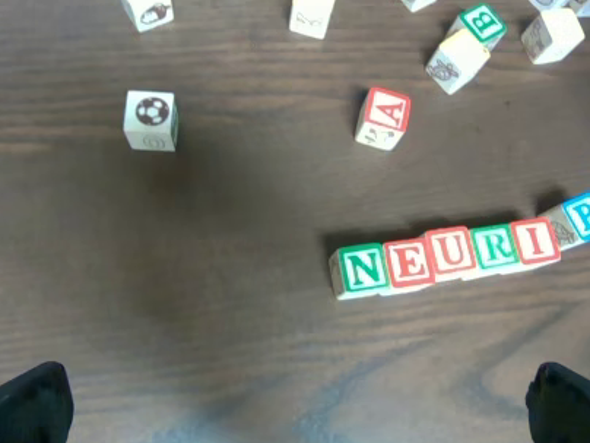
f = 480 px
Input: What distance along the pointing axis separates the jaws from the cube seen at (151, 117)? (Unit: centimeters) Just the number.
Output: 24
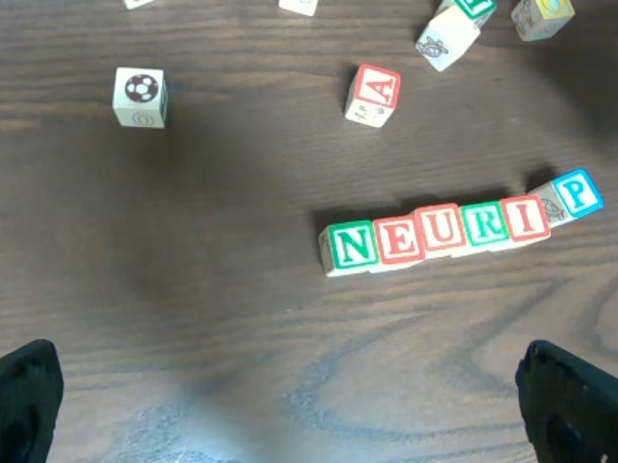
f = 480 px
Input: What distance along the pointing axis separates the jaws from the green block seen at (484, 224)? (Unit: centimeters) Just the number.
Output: 20
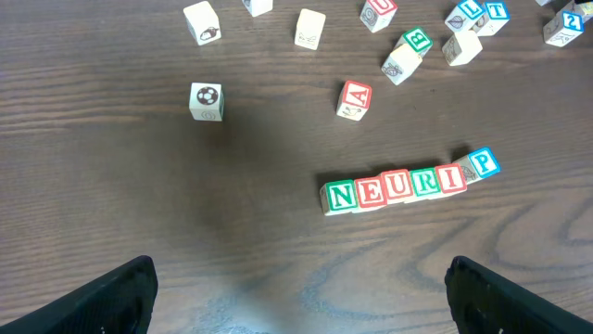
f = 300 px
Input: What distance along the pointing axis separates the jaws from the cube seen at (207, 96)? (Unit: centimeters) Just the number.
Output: 24
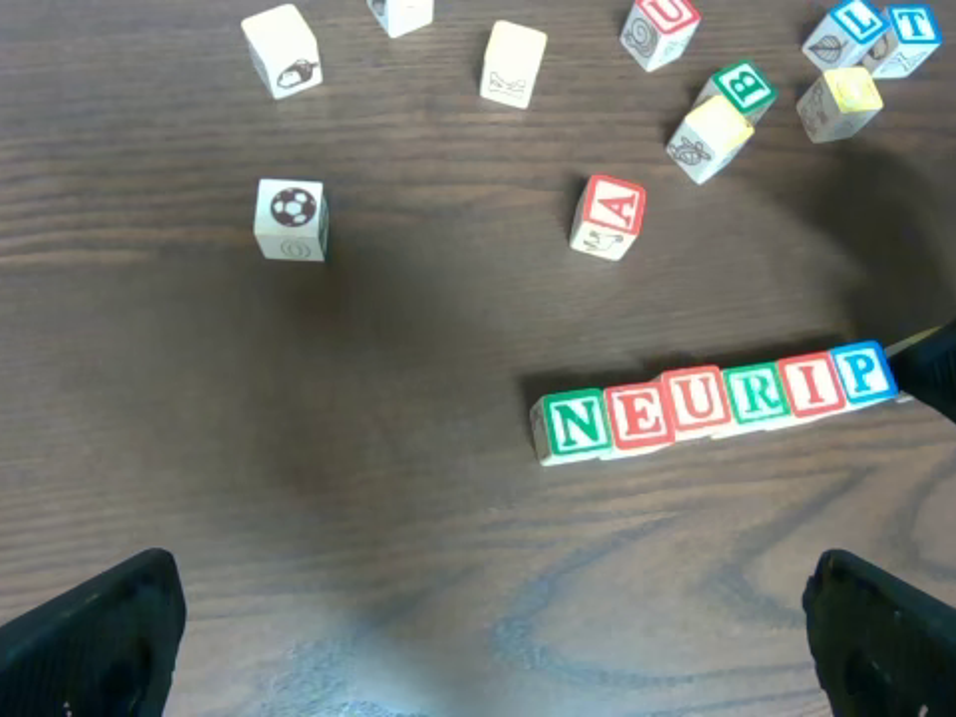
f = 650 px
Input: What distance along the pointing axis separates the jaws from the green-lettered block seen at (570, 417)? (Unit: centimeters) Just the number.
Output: 18
